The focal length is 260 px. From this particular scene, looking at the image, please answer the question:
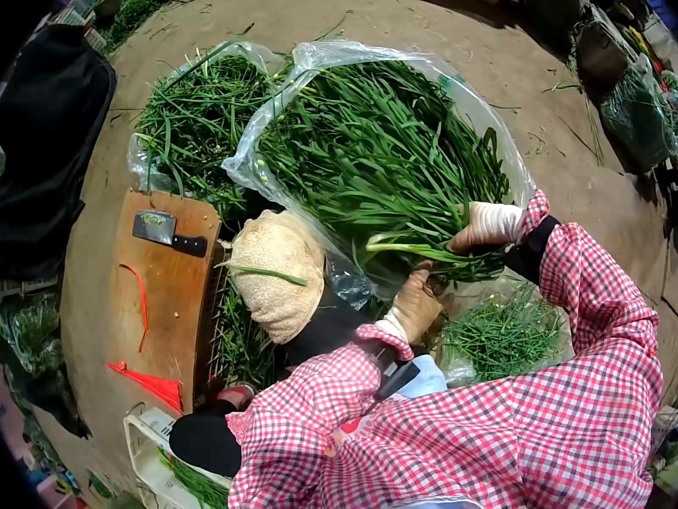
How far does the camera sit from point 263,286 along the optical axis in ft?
1.122

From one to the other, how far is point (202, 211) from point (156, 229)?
15.0cm

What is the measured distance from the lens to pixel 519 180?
15.60 inches

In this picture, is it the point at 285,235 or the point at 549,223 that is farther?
the point at 285,235

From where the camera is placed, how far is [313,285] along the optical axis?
0.367 m

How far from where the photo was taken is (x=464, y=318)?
72.6 centimetres

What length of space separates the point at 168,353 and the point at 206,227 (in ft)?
1.081

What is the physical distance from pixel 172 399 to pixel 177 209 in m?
0.479

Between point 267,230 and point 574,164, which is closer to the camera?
point 267,230

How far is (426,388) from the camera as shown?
1.154ft

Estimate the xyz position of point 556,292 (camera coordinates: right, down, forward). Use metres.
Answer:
(0.276, 0.048, 0.243)

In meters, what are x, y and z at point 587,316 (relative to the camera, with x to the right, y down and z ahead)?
(0.299, 0.076, 0.200)

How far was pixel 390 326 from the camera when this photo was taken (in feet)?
1.150

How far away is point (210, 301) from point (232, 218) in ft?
0.710

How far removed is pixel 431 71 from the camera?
410 millimetres

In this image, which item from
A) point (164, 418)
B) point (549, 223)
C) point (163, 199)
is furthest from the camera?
point (164, 418)

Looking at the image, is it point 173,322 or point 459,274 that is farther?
point 173,322

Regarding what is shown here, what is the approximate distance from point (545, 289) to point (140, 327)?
843 mm

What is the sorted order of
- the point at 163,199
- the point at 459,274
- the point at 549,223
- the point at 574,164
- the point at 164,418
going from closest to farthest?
1. the point at 549,223
2. the point at 459,274
3. the point at 163,199
4. the point at 164,418
5. the point at 574,164

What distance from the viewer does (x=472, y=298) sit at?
0.727 meters

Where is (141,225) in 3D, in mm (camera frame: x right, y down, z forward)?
(-501, -73, 516)

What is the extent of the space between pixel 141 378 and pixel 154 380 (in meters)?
0.062

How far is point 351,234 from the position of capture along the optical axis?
453 mm
